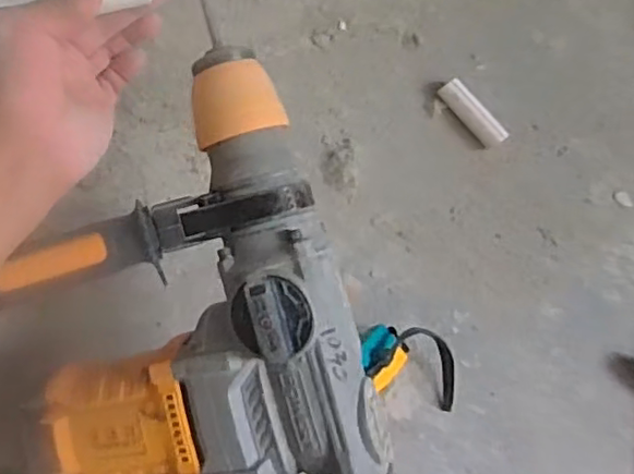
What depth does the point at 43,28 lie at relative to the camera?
31.4 cm

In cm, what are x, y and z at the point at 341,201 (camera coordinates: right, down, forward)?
(1.6, -3.3, 59.0)

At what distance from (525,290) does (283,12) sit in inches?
12.35

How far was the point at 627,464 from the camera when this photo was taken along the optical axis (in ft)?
2.008

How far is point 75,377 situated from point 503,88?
43.3 centimetres

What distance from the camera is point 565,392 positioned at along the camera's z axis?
2.015 feet

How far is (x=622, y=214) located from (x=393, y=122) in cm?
20.5

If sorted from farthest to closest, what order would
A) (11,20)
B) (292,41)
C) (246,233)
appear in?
1. (292,41)
2. (246,233)
3. (11,20)

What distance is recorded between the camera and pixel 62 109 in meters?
0.325

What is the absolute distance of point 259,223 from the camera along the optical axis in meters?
0.388

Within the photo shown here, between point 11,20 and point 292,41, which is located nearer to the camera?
point 11,20

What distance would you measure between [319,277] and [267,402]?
7.8cm

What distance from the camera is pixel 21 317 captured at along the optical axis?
52.6cm

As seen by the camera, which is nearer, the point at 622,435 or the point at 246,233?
the point at 246,233

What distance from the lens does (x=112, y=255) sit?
383 millimetres

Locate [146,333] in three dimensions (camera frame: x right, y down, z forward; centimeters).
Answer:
(-14.9, 8.2, 55.9)

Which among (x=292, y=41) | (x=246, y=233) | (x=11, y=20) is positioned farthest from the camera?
(x=292, y=41)

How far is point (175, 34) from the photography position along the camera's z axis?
1.732ft

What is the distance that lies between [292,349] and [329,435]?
0.053m

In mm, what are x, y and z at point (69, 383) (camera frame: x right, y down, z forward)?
(-167, 97, 429)

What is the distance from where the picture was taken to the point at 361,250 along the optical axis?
1.941ft

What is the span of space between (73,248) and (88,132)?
7.5cm

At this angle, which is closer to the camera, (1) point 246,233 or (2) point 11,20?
(2) point 11,20
